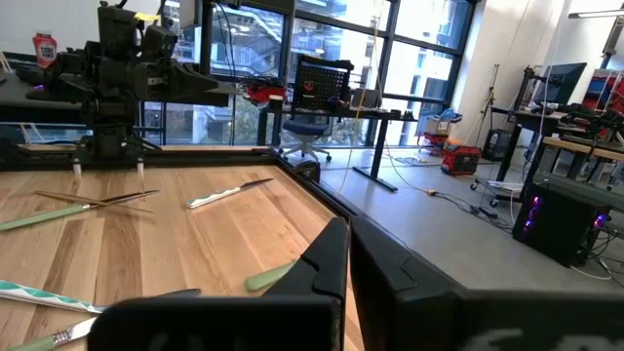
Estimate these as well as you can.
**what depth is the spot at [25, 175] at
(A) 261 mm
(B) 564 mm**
B

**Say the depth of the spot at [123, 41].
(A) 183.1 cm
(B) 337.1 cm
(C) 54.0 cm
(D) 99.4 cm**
C

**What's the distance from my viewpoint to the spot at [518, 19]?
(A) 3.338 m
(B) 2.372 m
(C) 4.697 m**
C

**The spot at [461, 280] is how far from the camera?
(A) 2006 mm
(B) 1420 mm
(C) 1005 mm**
A

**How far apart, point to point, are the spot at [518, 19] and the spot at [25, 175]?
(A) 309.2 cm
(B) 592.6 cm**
B

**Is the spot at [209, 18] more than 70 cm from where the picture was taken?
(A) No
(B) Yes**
B

